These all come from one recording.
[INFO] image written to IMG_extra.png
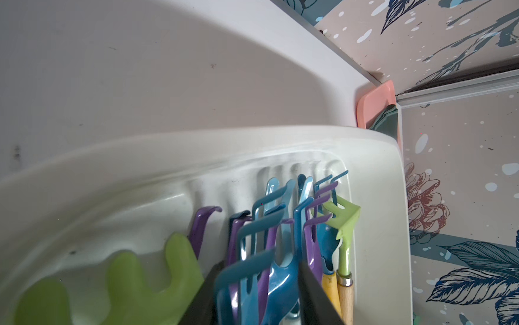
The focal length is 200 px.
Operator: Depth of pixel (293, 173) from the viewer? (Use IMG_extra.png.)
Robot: It's about 8.2 inches away.
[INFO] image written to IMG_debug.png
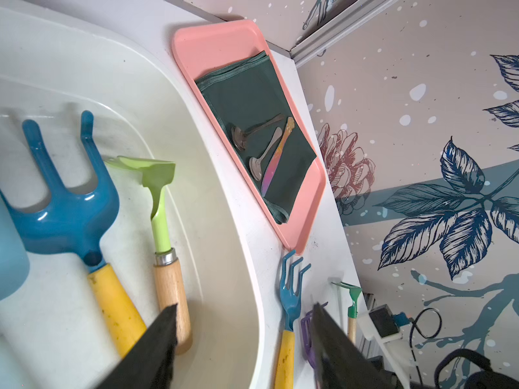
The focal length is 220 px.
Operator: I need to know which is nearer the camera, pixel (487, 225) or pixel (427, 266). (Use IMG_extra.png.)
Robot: Pixel (487, 225), by the look of it.
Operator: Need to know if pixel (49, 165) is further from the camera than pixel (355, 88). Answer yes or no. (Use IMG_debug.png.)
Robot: No
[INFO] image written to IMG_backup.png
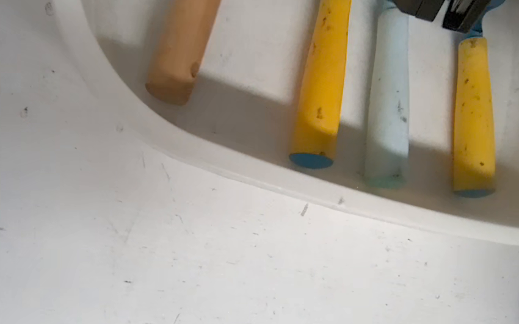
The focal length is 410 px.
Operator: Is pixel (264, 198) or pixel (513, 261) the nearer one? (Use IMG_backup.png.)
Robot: Pixel (264, 198) is nearer the lens.
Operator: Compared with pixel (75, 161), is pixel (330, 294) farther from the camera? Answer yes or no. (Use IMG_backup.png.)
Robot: Yes
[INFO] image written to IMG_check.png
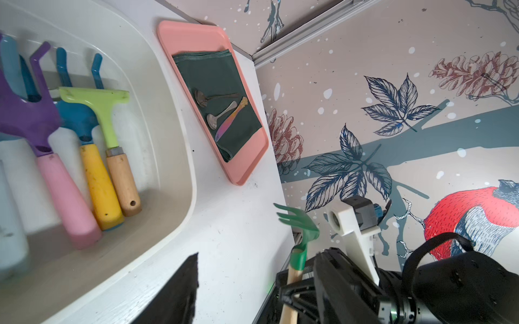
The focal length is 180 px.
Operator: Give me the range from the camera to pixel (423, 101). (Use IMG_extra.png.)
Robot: Pixel (423, 101) sits about 26.0 inches away.
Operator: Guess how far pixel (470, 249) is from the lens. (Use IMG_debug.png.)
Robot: Close to 22.4 inches.
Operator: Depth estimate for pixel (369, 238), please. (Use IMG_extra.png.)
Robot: Its depth is about 11.2 inches.
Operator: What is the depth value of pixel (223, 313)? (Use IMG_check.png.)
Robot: 14.4 inches, roughly.
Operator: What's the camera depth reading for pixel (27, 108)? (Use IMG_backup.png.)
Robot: Depth: 7.4 inches.
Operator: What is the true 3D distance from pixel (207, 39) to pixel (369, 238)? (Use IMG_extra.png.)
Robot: The distance is about 11.9 inches.
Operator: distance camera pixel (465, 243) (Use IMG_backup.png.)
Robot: Close to 12.3 inches.
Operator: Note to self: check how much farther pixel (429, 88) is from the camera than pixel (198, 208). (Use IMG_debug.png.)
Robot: Just about 12.5 inches.
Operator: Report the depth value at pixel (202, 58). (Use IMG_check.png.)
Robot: Depth: 17.6 inches.
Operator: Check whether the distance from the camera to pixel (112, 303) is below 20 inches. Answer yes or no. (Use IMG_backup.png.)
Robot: Yes
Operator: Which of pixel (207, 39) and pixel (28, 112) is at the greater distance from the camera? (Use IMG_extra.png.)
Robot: Pixel (207, 39) is further away.
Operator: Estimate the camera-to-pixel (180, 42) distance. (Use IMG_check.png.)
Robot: Close to 15.8 inches.
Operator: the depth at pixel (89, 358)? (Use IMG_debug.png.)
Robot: The camera is 6.1 inches from pixel (89, 358).
